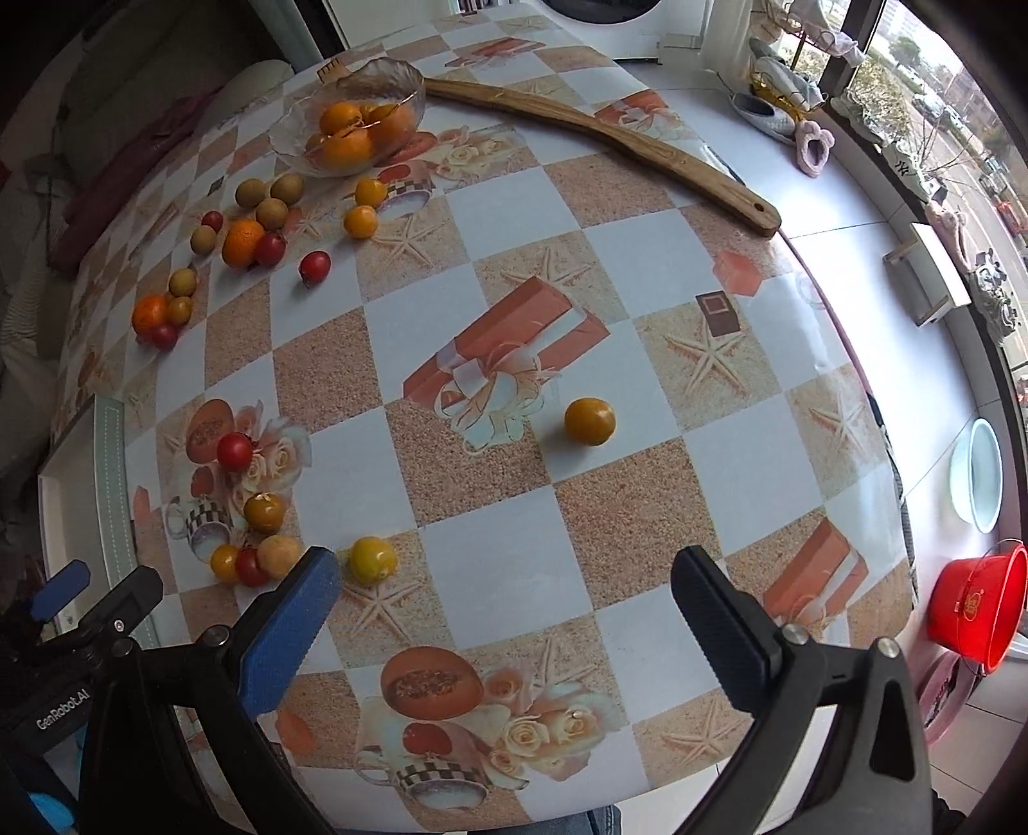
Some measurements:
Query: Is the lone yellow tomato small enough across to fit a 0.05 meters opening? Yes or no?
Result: yes
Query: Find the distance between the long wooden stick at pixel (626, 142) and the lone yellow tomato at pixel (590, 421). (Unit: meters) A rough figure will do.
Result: 0.20 meters
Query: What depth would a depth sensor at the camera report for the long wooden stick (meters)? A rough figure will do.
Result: 0.20 meters
